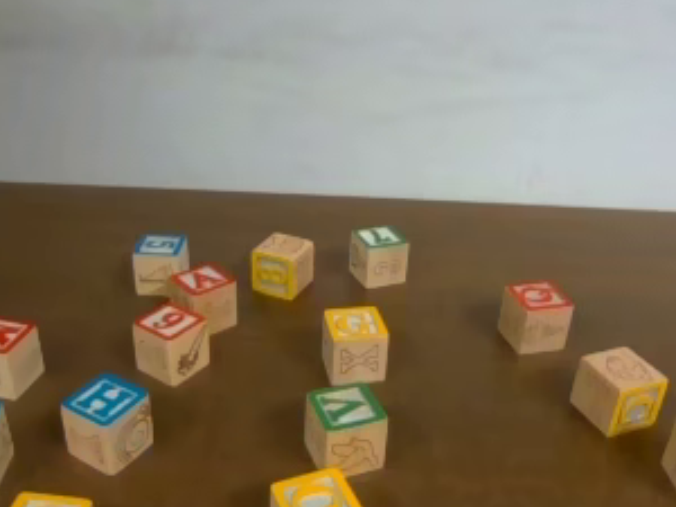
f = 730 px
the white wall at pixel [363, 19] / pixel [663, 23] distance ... 22.2 cm
